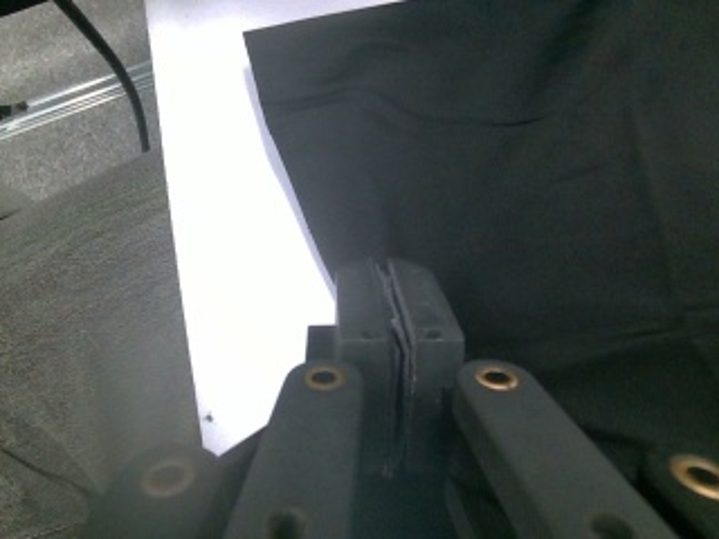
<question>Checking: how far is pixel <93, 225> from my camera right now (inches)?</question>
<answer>Approx. 7.8 in.</answer>
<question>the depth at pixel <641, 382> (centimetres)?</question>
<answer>Approx. 9.4 cm.</answer>
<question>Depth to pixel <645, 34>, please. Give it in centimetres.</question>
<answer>Approx. 14.7 cm.</answer>
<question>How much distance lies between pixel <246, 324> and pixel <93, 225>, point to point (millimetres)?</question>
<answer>Approx. 115 mm.</answer>
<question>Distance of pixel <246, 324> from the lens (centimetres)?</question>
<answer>Approx. 12.3 cm.</answer>
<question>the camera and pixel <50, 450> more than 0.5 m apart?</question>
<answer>No.</answer>
